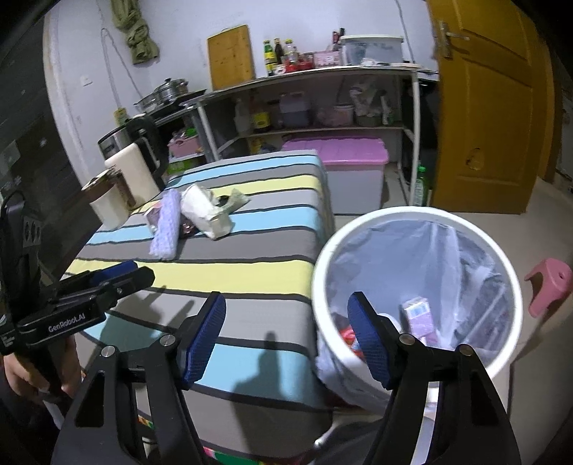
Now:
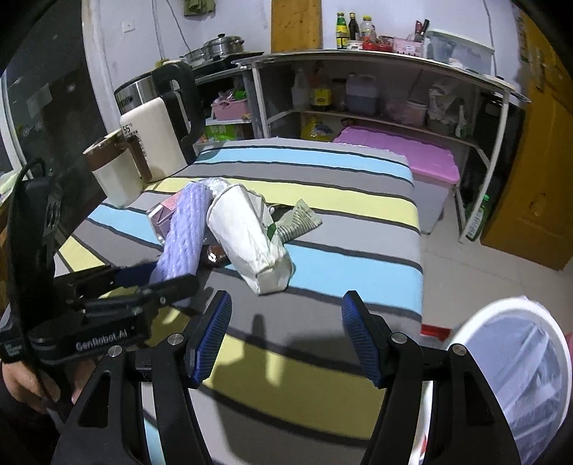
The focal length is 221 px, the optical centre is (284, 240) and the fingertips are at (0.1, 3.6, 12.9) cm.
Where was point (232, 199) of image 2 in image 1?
[193, 192]
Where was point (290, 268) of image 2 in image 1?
[231, 224]
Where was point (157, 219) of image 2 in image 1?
[150, 215]
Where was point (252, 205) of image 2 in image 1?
[205, 194]
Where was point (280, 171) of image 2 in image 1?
[224, 180]
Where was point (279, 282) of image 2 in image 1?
[224, 228]
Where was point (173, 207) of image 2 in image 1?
[159, 206]
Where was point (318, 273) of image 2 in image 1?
[248, 222]
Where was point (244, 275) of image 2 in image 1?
[205, 231]
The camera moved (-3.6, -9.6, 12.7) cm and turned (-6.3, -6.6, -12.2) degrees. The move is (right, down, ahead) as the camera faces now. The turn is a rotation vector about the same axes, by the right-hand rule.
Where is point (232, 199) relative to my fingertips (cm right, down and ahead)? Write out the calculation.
In image 1: (193, 192)
Lens distortion: too large to triangulate
Estimated depth ≈ 17.9 cm
Right of the camera ≈ -4.4 cm
Down from the camera ≈ -3.5 cm
From the fingertips = (right, down, depth) − fingertips = (-4.4, -3.5, 17.9) − (0.1, 3.6, 12.9) = (-4.5, -7.1, 5.0) cm
If I closed now, would that point be between the fingertips? no
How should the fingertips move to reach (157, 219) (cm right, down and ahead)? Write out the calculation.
In image 1: (150, 215)
Lens distortion: too large to triangulate
Estimated depth ≈ 19.3 cm
Right of the camera ≈ -12.7 cm
Down from the camera ≈ -2.1 cm
From the fingertips = (right, down, depth) − fingertips = (-12.7, -2.1, 19.3) − (0.1, 3.6, 12.9) = (-12.8, -5.7, 6.4) cm
If I closed now, would that point be between the fingertips? no
